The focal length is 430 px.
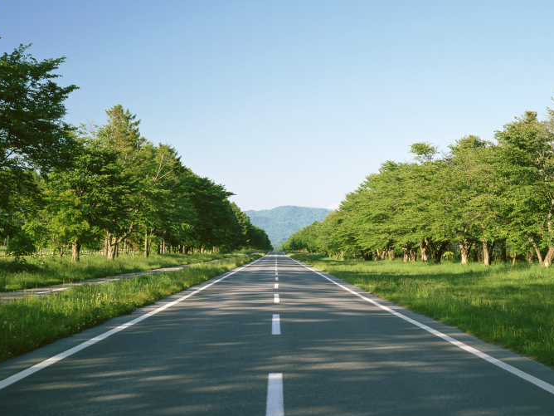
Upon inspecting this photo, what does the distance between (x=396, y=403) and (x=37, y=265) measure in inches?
946

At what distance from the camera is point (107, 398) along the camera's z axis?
4744 millimetres

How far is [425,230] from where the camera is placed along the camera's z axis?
4289 centimetres

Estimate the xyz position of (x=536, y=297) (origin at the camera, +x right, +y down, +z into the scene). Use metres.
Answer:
(9.25, 3.18, 15.63)

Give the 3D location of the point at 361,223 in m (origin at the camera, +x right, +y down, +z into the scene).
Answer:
(11.07, 2.03, 57.29)

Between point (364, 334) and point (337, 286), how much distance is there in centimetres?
1260

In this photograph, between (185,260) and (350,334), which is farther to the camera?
(185,260)

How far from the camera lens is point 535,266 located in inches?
1121

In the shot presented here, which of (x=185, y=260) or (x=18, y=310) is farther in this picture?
(x=185, y=260)

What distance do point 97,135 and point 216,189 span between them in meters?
36.2

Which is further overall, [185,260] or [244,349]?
[185,260]

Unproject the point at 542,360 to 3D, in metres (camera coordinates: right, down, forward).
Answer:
(4.15, 2.38, 6.89)

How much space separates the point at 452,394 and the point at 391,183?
160 feet

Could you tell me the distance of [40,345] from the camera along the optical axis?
746 centimetres

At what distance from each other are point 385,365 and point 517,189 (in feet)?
85.3

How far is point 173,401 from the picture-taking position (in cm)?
462

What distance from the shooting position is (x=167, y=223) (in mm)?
45469

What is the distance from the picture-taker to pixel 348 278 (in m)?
25.3

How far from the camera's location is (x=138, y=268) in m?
32.0

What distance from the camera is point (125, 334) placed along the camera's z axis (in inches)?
331

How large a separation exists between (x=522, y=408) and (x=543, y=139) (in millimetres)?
31081

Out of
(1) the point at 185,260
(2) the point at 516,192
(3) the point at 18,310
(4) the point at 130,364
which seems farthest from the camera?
(1) the point at 185,260

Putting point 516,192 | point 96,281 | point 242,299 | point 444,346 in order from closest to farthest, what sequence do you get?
point 444,346
point 242,299
point 96,281
point 516,192
